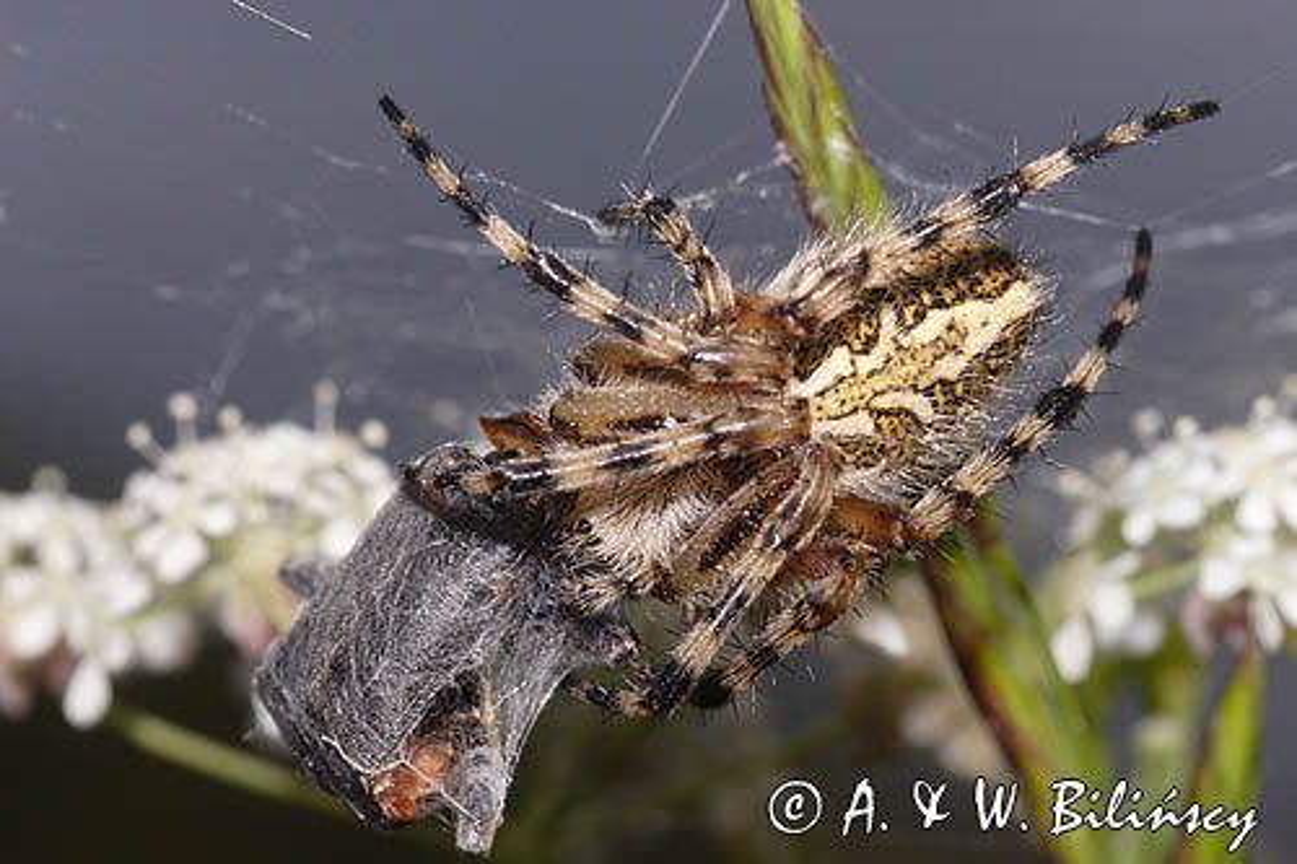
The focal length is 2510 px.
> What is the depth value of point (696, 380)? (Unit: mm)
76mm
> What is the depth value of point (699, 460)? (Unit: mm)
77mm
> What is the depth value of the silk-wrapped insect? (Unit: mm)
73mm
> What is the depth value of the spider at (784, 416)? (Unit: mm)
76mm
> What is the depth value of point (335, 707)? (Unit: mm)
73mm
> What is the depth value of point (717, 551)? (Unit: mm)
78mm
